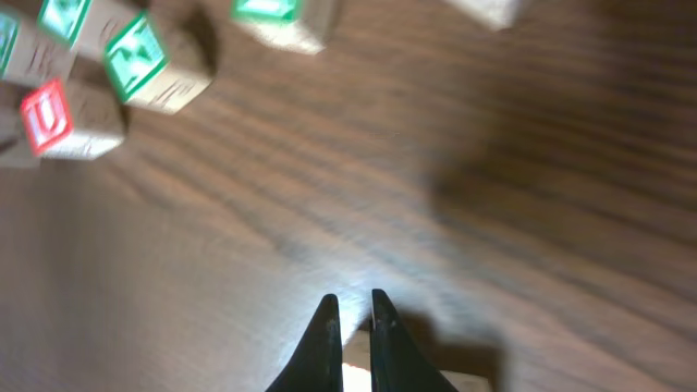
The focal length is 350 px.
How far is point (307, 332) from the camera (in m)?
0.07
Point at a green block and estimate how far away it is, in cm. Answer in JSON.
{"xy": [136, 60], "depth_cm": 15.8}
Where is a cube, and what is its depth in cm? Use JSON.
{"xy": [158, 72], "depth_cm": 15.4}
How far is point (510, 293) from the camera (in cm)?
14.0
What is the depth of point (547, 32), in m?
0.13
